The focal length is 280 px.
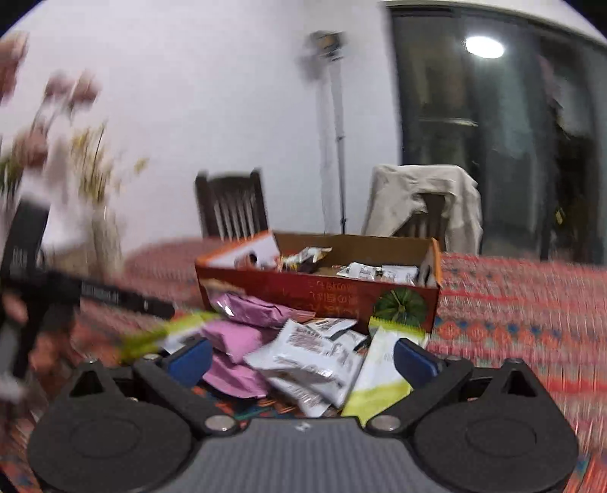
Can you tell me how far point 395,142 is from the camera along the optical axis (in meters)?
1.676

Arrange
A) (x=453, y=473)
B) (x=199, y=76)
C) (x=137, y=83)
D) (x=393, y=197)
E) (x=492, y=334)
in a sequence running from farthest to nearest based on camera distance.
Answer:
(x=393, y=197) > (x=199, y=76) > (x=137, y=83) > (x=492, y=334) > (x=453, y=473)

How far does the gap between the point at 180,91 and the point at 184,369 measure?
1086 millimetres

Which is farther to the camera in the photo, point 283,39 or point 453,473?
point 283,39

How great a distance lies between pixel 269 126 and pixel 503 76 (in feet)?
6.647

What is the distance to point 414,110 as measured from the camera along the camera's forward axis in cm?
168.9

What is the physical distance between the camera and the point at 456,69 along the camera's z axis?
1.447 metres

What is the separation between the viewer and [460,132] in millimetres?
1633

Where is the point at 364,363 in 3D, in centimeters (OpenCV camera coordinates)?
(5.0, 7.4, 22.4)

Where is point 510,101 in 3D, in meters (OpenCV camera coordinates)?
(1.688, -1.416, 1.514)

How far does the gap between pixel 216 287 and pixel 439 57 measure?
2.252 m

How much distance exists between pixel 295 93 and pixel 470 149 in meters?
1.283

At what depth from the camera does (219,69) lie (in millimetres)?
947

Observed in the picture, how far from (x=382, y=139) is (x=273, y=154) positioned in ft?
2.611

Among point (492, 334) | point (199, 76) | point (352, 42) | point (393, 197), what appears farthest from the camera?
point (352, 42)

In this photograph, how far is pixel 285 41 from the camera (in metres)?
1.320

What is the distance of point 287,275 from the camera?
12.58 inches

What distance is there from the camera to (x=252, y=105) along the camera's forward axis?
3.872ft

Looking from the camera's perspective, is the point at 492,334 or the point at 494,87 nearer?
the point at 492,334

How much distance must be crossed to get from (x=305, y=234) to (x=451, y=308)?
0.305 metres

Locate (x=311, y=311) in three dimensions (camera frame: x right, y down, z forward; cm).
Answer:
(0.8, 4.4, 32.5)

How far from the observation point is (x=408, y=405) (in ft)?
0.207

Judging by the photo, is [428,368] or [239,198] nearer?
[428,368]
